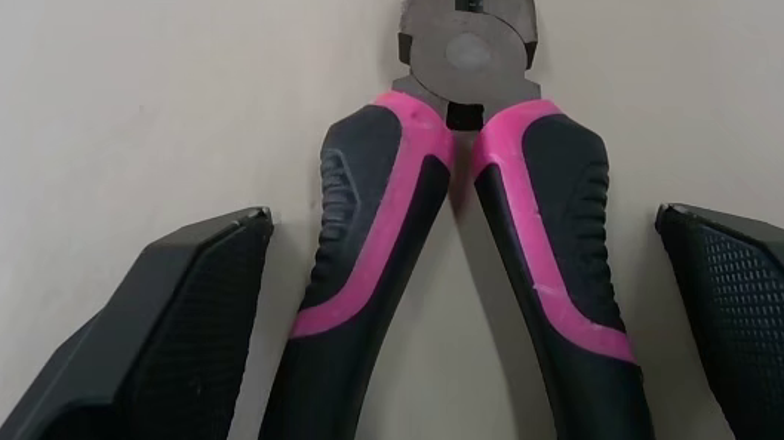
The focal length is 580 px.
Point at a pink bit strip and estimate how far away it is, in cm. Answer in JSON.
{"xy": [498, 145], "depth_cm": 9.1}
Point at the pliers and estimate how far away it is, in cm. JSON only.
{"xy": [469, 34], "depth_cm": 10.8}
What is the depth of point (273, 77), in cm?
11.7
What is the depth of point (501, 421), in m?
0.089
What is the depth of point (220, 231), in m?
0.080
